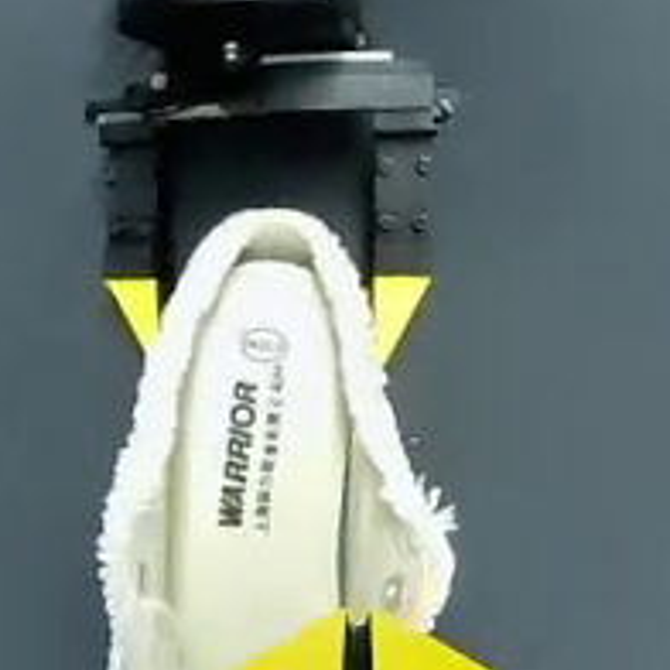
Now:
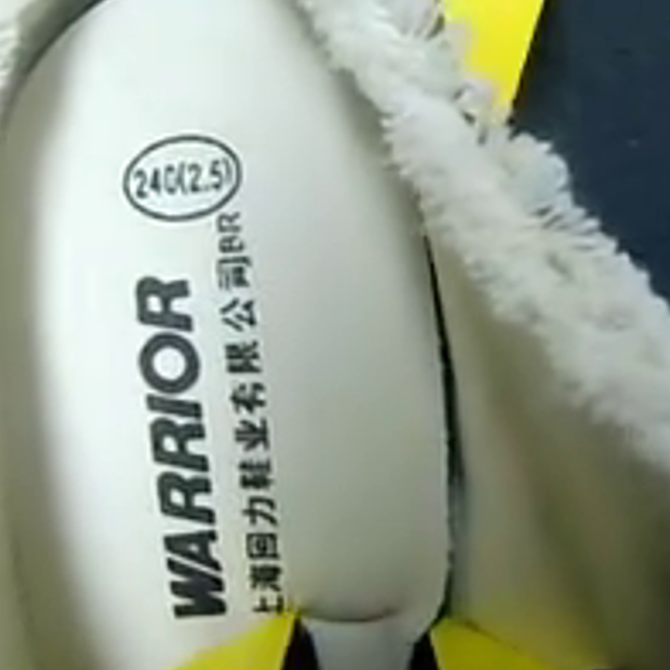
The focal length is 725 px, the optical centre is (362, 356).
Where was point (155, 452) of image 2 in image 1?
[232, 448]
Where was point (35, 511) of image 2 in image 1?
[177, 465]
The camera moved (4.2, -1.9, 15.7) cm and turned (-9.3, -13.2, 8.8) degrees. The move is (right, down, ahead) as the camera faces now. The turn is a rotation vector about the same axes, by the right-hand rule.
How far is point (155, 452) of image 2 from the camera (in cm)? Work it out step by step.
Same point in image 1: (232, 448)
Lens distortion: too large to triangulate
Depth ≈ 9.3 cm
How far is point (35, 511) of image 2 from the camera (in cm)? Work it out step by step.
Same point in image 1: (177, 465)
Lens distortion: too large to triangulate
Depth ≈ 9.2 cm
